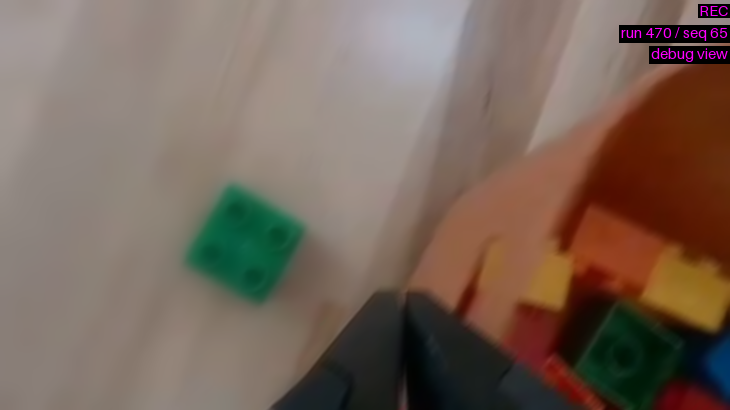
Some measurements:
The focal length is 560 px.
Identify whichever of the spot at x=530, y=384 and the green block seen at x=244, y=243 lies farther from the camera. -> green block seen at x=244, y=243
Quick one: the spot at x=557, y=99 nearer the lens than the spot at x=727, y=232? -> No
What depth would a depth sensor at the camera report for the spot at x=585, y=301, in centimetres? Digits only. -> 21.3
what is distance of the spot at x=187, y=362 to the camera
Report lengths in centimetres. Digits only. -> 20.8
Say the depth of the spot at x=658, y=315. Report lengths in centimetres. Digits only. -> 20.6
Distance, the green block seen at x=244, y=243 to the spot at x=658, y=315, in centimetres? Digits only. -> 15.2
